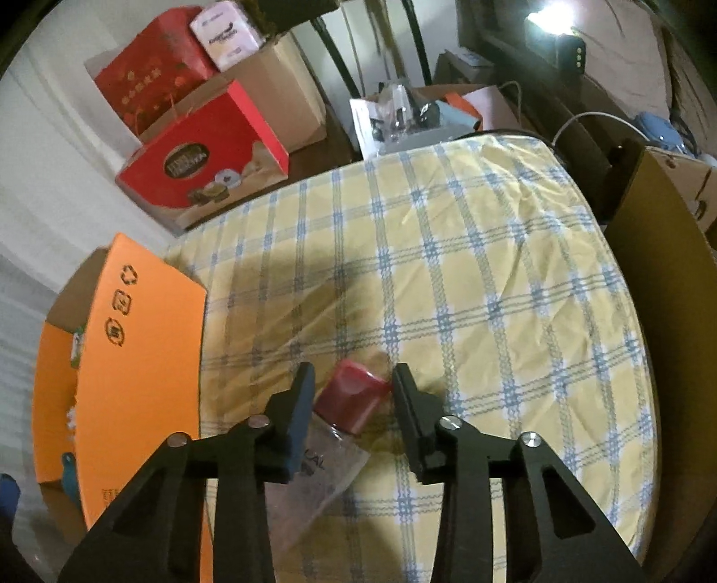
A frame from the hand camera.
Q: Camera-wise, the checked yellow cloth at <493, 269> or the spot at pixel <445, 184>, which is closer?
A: The checked yellow cloth at <493, 269>.
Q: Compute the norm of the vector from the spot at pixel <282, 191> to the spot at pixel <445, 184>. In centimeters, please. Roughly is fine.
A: 13 centimetres.
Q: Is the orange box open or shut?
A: The orange box is open.
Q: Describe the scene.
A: Two black gripper fingers reach over a table covered with a yellow and blue checked cloth, with a red-topped object between their tips. Cardboard boxes and red packages surround the table, and a bright light shines in the top right. A pale curtain or sheet hangs on the left.
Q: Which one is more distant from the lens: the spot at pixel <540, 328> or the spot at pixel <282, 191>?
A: The spot at pixel <282, 191>.
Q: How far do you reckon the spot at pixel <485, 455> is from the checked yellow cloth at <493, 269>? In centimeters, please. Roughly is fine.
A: 11 centimetres.
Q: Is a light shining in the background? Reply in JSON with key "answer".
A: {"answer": "yes"}
